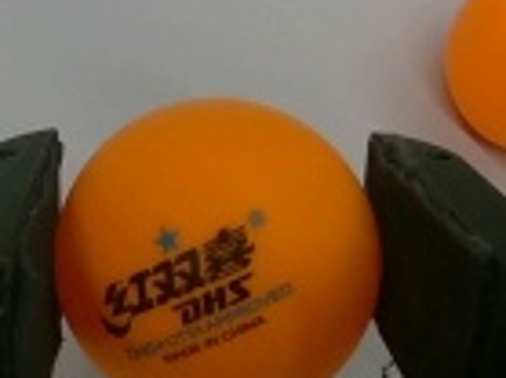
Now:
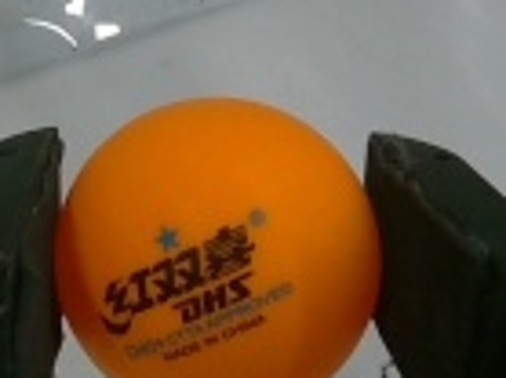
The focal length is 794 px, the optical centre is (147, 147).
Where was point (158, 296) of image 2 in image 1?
moved
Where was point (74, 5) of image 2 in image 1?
out of view
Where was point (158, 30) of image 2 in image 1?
out of view
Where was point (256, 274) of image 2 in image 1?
moved
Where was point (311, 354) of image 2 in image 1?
on the gripper
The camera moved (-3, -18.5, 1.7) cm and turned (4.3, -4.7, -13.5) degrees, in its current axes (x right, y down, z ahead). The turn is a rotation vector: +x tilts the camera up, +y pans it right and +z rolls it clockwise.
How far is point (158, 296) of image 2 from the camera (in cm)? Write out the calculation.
In image 1: it moved, so can't triangulate
Estimated depth ≈ 7.2 cm
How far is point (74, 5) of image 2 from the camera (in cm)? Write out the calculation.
In image 1: out of view, so can't triangulate
Estimated depth ≈ 25.6 cm
